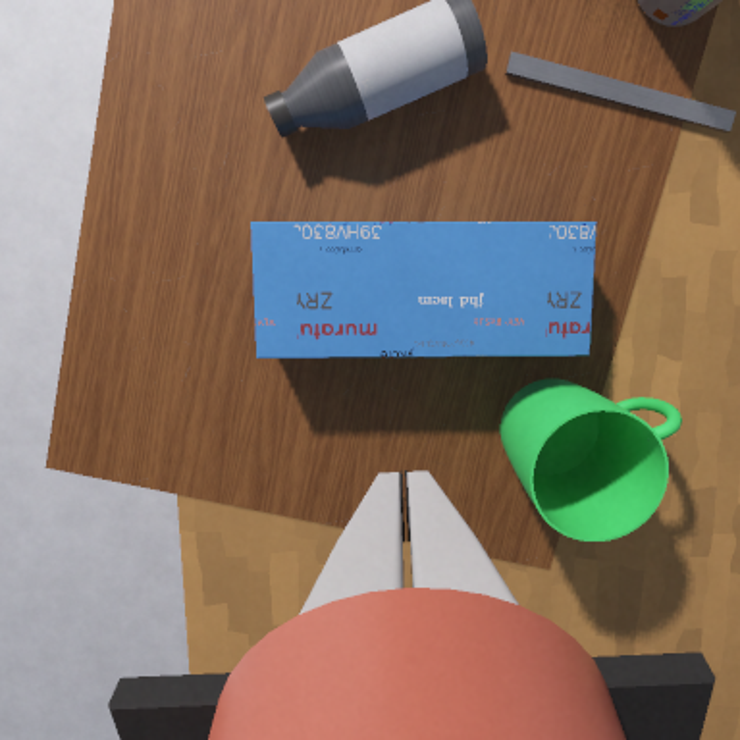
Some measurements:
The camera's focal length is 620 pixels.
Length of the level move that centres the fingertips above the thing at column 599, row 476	16.4 centimeters
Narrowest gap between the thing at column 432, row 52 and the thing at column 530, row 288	6.1 centimeters
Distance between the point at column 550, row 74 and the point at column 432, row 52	10.5 centimeters
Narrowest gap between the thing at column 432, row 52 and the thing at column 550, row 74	2.2 centimeters
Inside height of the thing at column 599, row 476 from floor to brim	11.6 centimeters
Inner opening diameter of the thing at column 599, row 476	9.0 centimeters
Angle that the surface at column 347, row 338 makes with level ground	0°
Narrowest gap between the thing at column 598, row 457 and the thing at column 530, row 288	2.7 centimeters
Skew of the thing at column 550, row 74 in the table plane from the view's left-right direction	13°
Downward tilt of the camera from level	80°
